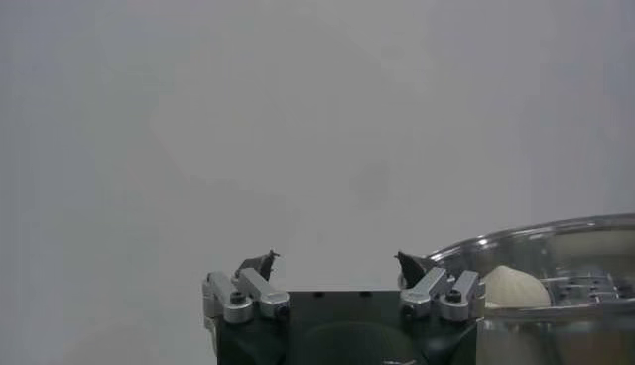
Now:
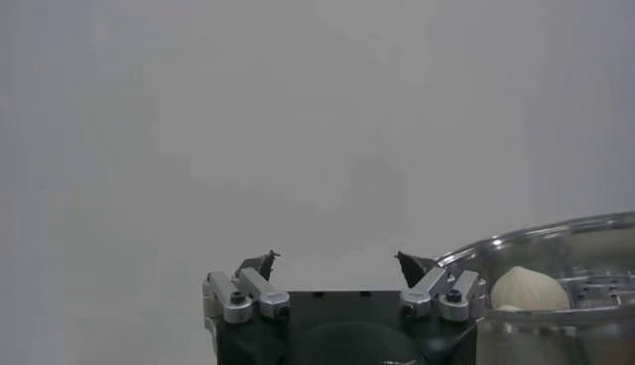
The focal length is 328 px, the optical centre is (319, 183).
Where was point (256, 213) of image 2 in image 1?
[247, 208]
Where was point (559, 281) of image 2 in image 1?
[541, 280]
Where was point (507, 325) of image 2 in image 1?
[487, 322]
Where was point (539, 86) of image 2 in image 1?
[530, 89]
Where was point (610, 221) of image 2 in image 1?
[591, 223]
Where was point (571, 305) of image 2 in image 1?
[552, 303]
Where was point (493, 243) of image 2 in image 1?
[479, 242]
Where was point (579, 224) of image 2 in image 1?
[563, 226]
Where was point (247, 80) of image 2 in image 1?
[241, 74]
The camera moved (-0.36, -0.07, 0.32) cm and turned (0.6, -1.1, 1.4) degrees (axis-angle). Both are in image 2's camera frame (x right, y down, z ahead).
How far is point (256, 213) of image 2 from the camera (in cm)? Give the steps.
Match in image 1: (247, 208)
Lens distortion: small
Without the rotation = (247, 208) rotated by (-0.6, 1.1, -1.4) degrees = (254, 213)
Disparity in x = 254 - 256 = -2 px, too small to triangulate
Depth ≈ 56.6 cm
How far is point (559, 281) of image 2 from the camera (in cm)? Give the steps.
Match in image 1: (541, 280)
Lens distortion: small
Without the rotation = (541, 280) rotated by (-0.6, 1.1, -1.4) degrees = (553, 279)
Disparity in x = 553 - 559 = -6 px, too small to triangulate
Depth ≈ 40.3 cm
